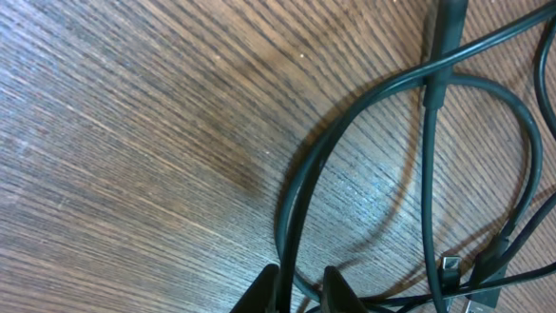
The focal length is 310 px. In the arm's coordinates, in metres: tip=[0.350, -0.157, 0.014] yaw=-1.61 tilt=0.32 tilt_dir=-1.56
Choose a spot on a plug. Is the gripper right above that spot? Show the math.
Plug: pixel (482, 303)
Where the gripper would land: (281, 235)
Gap right in the image ≈ 0.116 m
Gap up in the image ≈ -0.071 m
Image right, in the arm's axes = (cos(yaw), sin(yaw)) = (cos(-1.61), sin(-1.61)) = (-0.039, -0.999)
Image up, in the arm's axes = (-sin(yaw), cos(yaw)) = (0.999, -0.039)
Move = gap right · image right + gap up · image up = 0.116 · (-0.039, -0.999) + (-0.071) · (0.999, -0.039) = (-0.075, -0.113) m
New position = tip + move = (0.350, -0.157) + (-0.075, -0.113) = (0.275, -0.270) m
Length of the move = √((-0.075)² + (-0.113)²) = 0.136 m
Lined up (within 0.02 m)? 0.136 ≥ 0.02, so no
